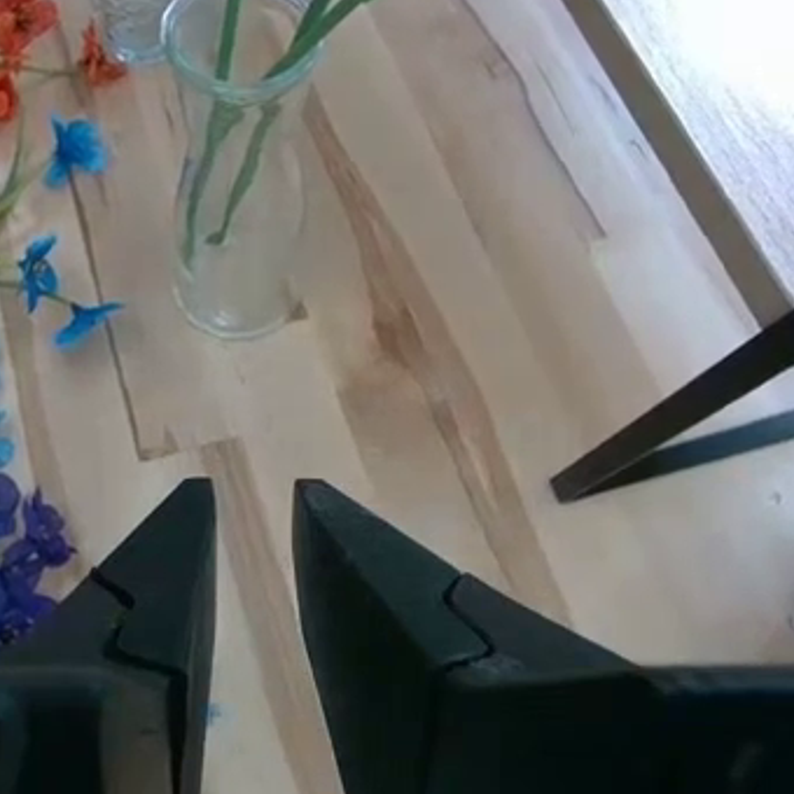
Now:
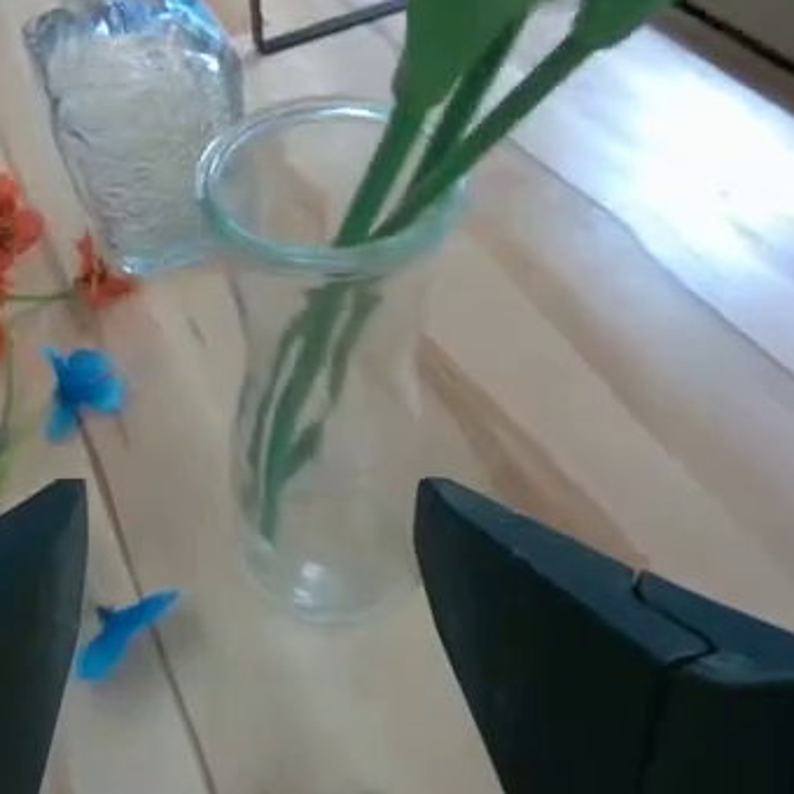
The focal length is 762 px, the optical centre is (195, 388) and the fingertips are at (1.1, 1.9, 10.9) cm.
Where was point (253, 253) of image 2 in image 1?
[192, 81]
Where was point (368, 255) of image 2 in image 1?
[264, 87]
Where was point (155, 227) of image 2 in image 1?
[145, 26]
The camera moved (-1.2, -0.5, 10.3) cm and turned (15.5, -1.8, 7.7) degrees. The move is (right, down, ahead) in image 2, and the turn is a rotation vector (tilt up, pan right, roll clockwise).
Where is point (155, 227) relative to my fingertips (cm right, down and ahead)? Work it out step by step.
Match in image 1: (145, 26)
Lens distortion: small, but the shift is too small to rely on once the turn is undone
Estimated depth ~ 29.3 cm
Right of the camera = (x - centre x) * depth / focal length = (155 - 195) * 29.3 / 762 = -1.5 cm
Down from the camera = (y - centre y) * depth / focal length = (227 - 388) * 29.3 / 762 = -6.2 cm
Offset = (right, down, depth) - fingertips = (-1.5, -6.2, 29.3) - (1.1, 1.9, 10.9) = (-2.6, -8.1, 18.4) cm
If I closed now, would that point be between the fingertips? no
